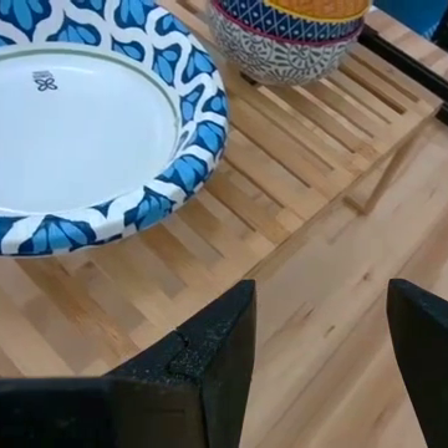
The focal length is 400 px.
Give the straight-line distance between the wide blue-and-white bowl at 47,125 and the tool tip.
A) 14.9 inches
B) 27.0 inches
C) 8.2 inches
C)
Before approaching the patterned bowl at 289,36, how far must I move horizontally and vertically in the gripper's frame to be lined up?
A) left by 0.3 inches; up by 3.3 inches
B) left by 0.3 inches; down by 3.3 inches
A)
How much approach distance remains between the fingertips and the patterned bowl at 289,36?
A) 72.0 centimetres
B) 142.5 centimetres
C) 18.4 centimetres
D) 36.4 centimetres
C)
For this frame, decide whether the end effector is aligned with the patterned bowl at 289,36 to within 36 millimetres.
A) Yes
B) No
B)
